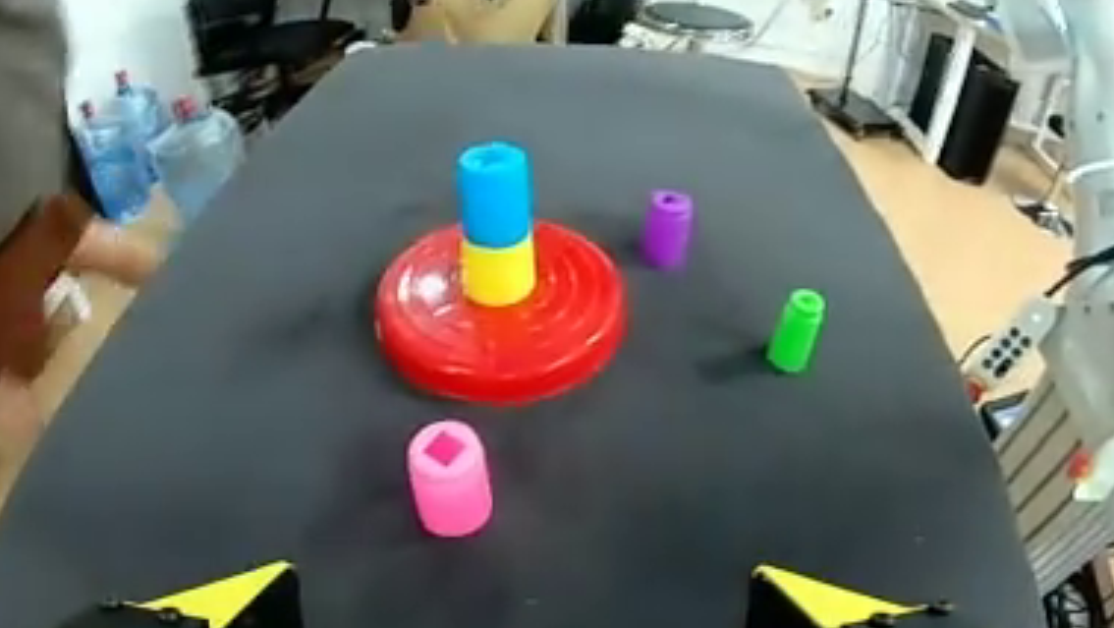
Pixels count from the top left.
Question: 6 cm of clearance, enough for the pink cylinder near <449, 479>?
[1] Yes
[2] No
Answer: 1

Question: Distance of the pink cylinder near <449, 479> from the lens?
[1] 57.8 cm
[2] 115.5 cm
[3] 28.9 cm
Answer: 3

